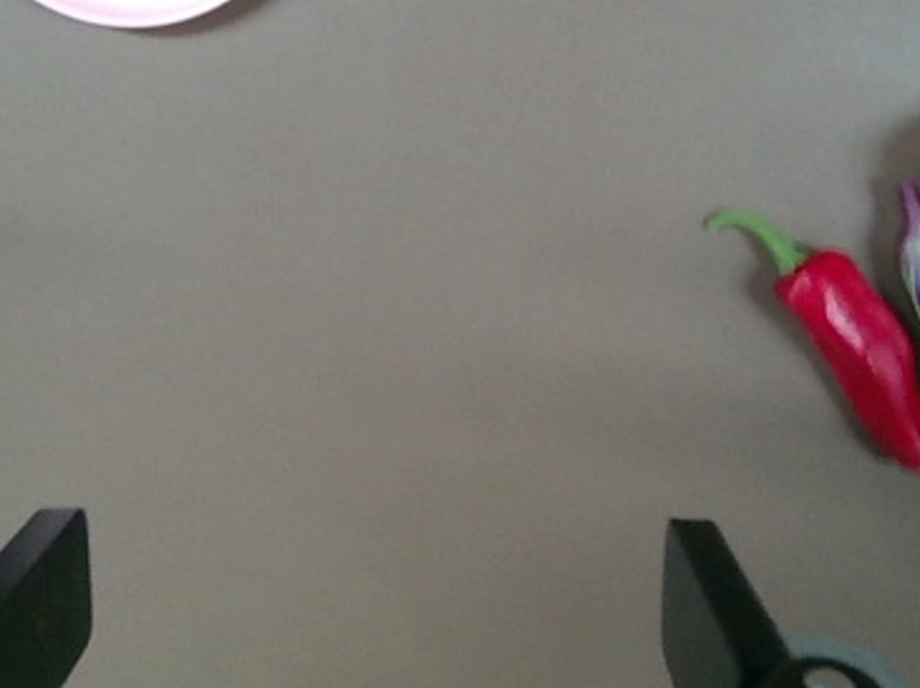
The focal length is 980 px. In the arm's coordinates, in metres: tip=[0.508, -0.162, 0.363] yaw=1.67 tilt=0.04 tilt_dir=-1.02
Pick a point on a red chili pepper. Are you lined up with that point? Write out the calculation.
Red chili pepper: at (860, 333)
Spot straight below the gripper: (448, 245)
Error right in the picture ≈ 0.211 m
Error up in the picture ≈ -0.043 m
Picture right, in the arm's axes = (cos(yaw), sin(yaw)) = (cos(1.67), sin(1.67)) = (-0.099, 0.995)
Picture up, in the arm's axes = (-sin(yaw), cos(yaw)) = (-0.995, -0.099)
Move = error right * picture right + error up * picture up = 0.211 * (-0.099, 0.995) + (-0.043) * (-0.995, -0.099) = (0.022, 0.214) m
Target = tip + move = (0.508, -0.162) + (0.022, 0.214) = (0.530, 0.052) m
Length of the move = sqrt(0.022^2 + 0.214^2) = 0.215 m
Lined up (within 0.02 m)? 0.215 >= 0.02, so no
